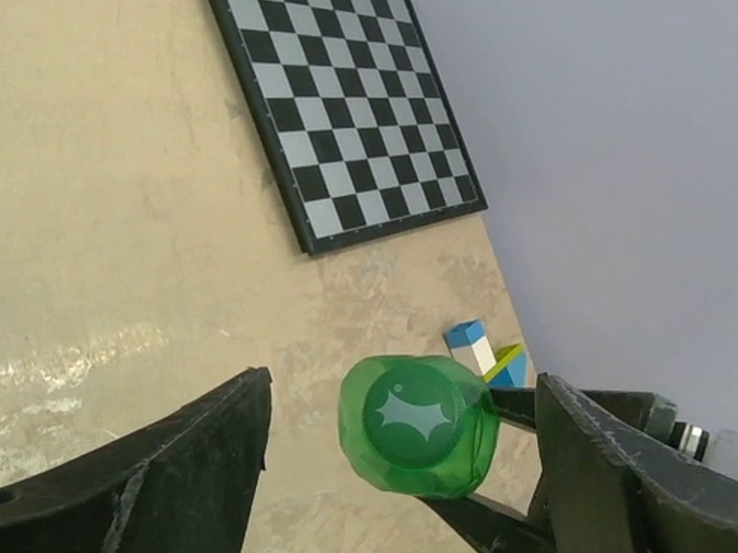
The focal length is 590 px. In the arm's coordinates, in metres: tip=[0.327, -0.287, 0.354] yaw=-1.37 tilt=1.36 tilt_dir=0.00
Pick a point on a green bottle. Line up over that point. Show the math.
Green bottle: pixel (416, 415)
Where the gripper would land: (35, 483)
Gap right in the picture: about 0.019 m
Gap up in the picture: about -0.004 m
Picture right, in the arm's axes = (cos(yaw), sin(yaw)) = (cos(-1.37), sin(-1.37)) = (0.199, -0.980)
Picture up, in the arm's axes = (-sin(yaw), cos(yaw)) = (0.980, 0.199)
Move = gap right * picture right + gap up * picture up = 0.019 * (0.199, -0.980) + (-0.004) * (0.980, 0.199) = (0.000, -0.019) m
Target = tip + move = (0.327, -0.287) + (0.000, -0.019) = (0.327, -0.306) m
Length of the move = sqrt(0.000^2 + (-0.019)^2) = 0.019 m
Lined up before the move (within 0.02 m)? 0.019 < 0.02, so yes
